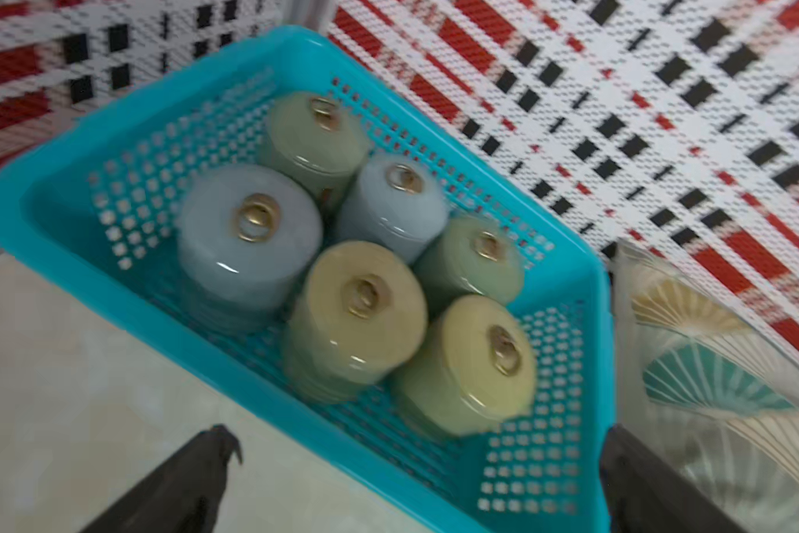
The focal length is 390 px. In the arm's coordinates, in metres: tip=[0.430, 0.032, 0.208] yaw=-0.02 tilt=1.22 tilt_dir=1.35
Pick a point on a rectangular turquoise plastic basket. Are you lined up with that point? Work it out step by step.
Rectangular turquoise plastic basket: pixel (81, 205)
Spot straight below the gripper: (247, 525)
Offset right in the image ≈ -0.130 m
Offset up in the image ≈ 0.118 m
Image right, in the arm's axes = (cos(yaw), sin(yaw)) = (cos(-0.02), sin(-0.02)) = (1.000, -0.020)
Image up, in the arm's axes = (-sin(yaw), cos(yaw)) = (0.020, 1.000)
Move = offset right · image right + offset up · image up = -0.130 · (1.000, -0.020) + 0.118 · (0.020, 1.000) = (-0.128, 0.121) m
New position = tip + move = (0.430, 0.032) + (-0.128, 0.121) = (0.302, 0.153) m
Distance to move = √((-0.128)² + 0.121²) = 0.176 m
Lined up (within 0.02 m)? 0.176 ≥ 0.02, so no
